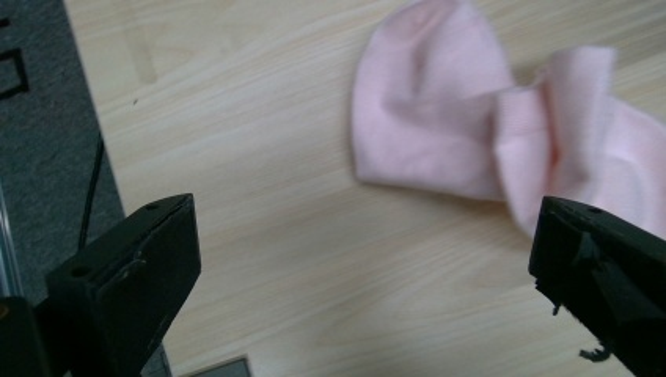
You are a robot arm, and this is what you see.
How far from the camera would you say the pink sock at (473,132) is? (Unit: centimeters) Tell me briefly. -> The range from the camera to the pink sock at (473,132) is 15.8 cm.
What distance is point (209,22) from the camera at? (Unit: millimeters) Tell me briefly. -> From where the picture was taken, point (209,22) is about 190 mm away.
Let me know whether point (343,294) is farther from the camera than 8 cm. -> yes
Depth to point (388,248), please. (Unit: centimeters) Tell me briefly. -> In this image, the depth of point (388,248) is roughly 17.5 cm.
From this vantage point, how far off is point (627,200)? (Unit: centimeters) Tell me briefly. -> From the viewpoint of this photo, point (627,200) is 17.6 cm away.
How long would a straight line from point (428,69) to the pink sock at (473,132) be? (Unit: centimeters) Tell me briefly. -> Measured point to point, point (428,69) and the pink sock at (473,132) are 3.7 cm apart.
